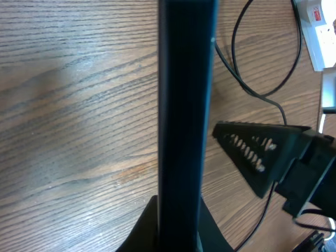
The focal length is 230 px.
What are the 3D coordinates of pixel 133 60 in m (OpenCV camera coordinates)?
(-0.040, -0.075, 0.260)

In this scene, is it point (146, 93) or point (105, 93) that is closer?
point (105, 93)

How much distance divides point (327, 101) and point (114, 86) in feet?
0.676

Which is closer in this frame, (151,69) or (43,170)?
(43,170)

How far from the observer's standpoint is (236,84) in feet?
1.148

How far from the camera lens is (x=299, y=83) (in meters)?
0.440

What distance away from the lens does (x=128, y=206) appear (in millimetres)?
286

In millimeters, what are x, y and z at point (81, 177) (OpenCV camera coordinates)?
(-95, 57, 250)

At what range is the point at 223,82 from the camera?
0.336 meters

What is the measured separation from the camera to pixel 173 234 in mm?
62

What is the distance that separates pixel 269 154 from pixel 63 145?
0.201 m

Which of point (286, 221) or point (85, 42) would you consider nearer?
point (85, 42)

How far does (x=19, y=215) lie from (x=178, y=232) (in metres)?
0.228

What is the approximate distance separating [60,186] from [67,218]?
0.038m

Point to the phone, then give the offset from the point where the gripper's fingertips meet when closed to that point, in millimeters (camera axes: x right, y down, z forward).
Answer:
(184, 105), offset (5, -38, -46)

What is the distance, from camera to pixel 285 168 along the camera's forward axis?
0.621ft

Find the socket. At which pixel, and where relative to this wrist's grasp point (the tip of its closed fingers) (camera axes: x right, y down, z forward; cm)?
(317, 32), offset (26.6, -20.0, 30.5)

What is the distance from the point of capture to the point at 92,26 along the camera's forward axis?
231 millimetres

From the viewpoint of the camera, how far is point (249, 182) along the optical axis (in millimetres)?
209
